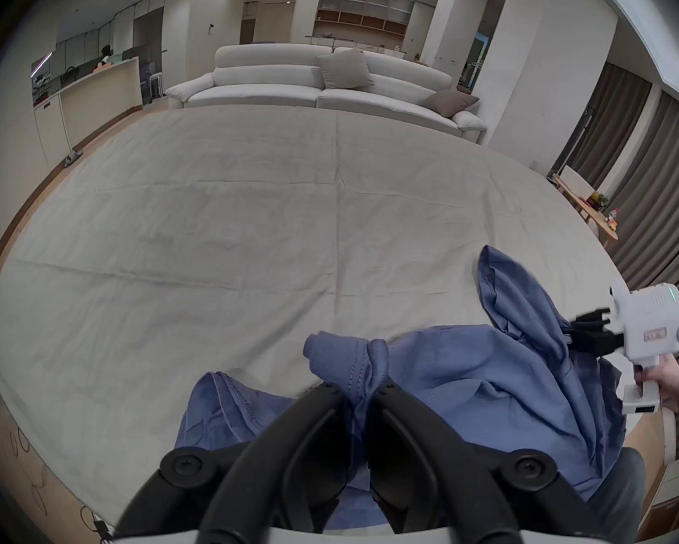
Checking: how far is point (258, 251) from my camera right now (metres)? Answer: Along the camera's viewing axis, point (258, 251) is 0.278 m out.
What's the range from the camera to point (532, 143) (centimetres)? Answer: Looking through the camera, point (532, 143) is about 131.9 cm away.
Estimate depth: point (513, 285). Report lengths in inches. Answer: Relative to the camera, point (513, 285) sits at a depth of 10.3 in.
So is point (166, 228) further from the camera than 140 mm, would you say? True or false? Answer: true
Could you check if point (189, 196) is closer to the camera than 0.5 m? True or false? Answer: true
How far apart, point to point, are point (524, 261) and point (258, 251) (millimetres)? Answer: The segment joining point (524, 261) and point (258, 251) has a length of 449 mm.
